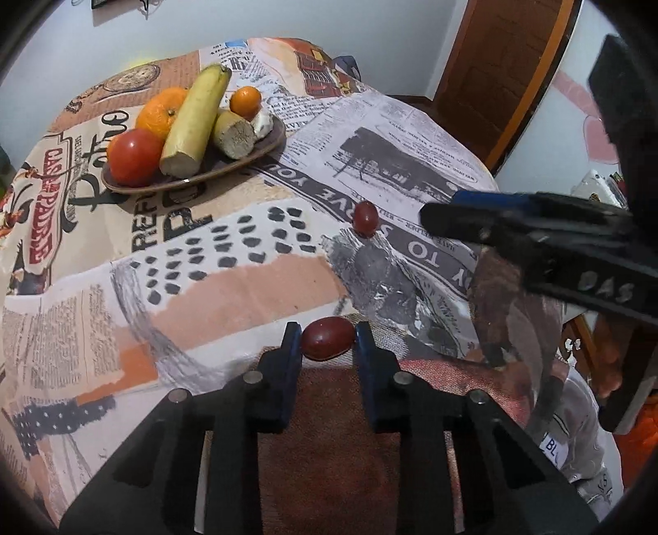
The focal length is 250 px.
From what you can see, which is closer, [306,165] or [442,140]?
[306,165]

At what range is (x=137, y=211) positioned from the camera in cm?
16.2

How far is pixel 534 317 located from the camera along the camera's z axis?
6.34 inches

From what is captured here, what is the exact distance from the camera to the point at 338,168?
22.2 cm

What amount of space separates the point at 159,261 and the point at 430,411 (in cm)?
17.2

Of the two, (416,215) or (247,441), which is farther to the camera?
(416,215)

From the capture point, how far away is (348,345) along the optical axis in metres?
0.121

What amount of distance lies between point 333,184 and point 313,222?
4.9cm

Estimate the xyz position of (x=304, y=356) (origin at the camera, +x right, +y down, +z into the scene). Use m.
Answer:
(-0.013, 0.047, 0.124)

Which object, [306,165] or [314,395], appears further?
[306,165]

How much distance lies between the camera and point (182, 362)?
110mm

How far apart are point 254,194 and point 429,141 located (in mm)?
236

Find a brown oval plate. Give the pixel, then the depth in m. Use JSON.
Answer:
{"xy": [272, 146], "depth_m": 0.190}

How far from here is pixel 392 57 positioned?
1289 mm

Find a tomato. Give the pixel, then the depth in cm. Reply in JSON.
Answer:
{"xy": [134, 157], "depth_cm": 13.4}

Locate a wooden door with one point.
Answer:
(502,62)

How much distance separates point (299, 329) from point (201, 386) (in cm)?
6.0

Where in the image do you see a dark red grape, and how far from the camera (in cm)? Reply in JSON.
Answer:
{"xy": [328, 338], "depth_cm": 11.3}

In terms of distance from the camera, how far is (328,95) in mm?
303

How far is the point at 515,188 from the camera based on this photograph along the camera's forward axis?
0.953m

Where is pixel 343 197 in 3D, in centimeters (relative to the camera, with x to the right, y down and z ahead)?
(1.1, -5.5, 19.8)
